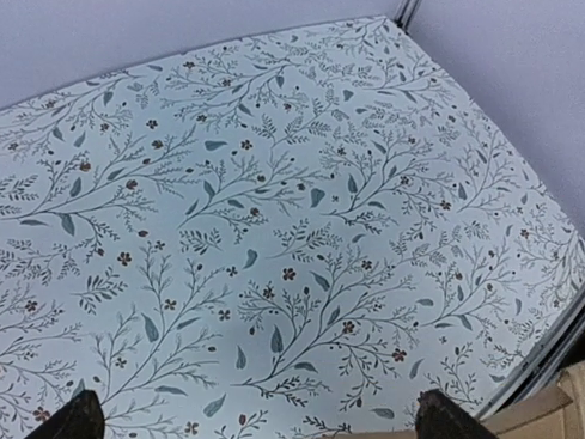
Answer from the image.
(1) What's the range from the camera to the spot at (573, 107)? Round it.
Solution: About 63 cm.
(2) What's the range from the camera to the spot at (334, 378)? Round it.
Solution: About 44 cm.
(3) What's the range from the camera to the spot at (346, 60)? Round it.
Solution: About 73 cm.
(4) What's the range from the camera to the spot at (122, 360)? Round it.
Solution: About 40 cm.
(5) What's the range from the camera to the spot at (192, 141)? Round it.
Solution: About 56 cm.
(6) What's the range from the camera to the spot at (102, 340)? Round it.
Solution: About 40 cm.
